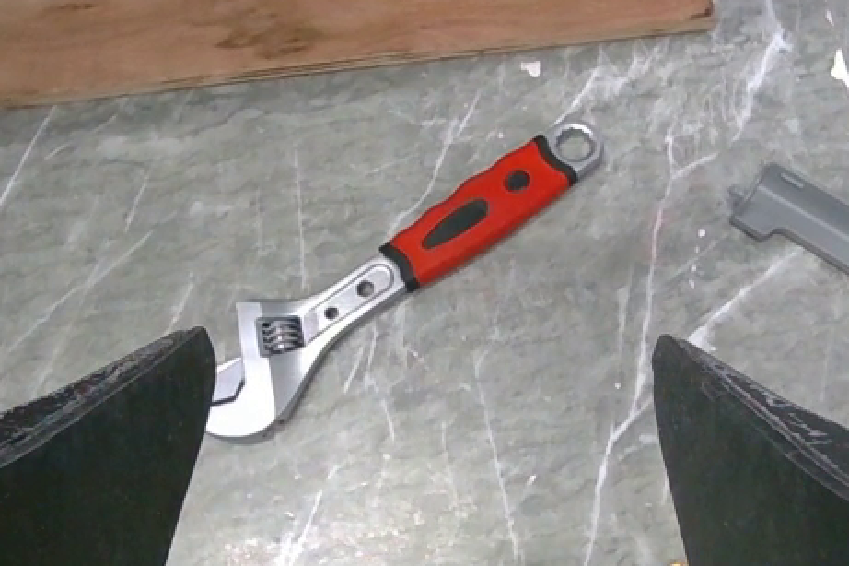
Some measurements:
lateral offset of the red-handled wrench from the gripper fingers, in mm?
left: 82 mm
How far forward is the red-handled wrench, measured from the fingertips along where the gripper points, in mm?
141 mm
